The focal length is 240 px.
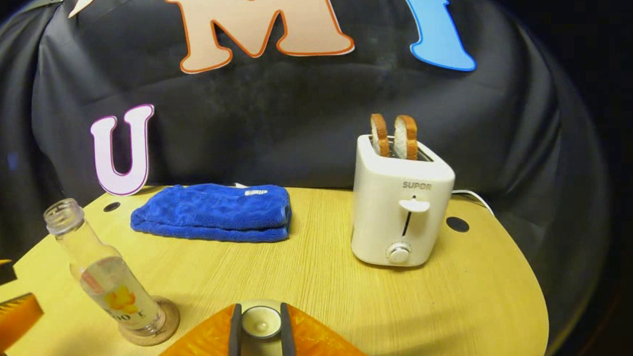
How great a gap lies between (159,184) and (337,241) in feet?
1.892

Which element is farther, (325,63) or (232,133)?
(232,133)

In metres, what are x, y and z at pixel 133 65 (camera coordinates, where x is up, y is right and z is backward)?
(0.383, -0.454, -0.421)

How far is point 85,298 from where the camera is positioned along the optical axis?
0.588 feet

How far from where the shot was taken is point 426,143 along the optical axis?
47.5 centimetres

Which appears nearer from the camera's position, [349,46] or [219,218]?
[219,218]

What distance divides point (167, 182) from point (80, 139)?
0.404 m

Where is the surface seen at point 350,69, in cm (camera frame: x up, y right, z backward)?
(26.0, 8.5, -44.8)

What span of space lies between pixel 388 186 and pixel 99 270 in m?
0.317

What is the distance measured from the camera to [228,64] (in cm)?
45.4

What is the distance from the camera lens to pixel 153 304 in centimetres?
17.6

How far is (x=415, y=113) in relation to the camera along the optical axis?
461 millimetres

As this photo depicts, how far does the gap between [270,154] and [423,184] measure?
38.7 cm

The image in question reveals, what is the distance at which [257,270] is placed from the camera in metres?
0.309

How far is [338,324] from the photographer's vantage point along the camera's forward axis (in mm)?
221

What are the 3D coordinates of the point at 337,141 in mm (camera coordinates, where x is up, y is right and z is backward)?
(94, 50, -522)

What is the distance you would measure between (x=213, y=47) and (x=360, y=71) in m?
0.328

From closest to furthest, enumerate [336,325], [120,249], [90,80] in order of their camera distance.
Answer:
[336,325], [120,249], [90,80]

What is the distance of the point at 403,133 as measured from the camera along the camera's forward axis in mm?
351

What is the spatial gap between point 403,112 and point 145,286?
23.86 inches

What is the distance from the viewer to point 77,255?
0.353 feet

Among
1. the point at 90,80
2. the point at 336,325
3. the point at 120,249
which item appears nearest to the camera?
the point at 336,325

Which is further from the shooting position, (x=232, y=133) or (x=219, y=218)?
(x=232, y=133)
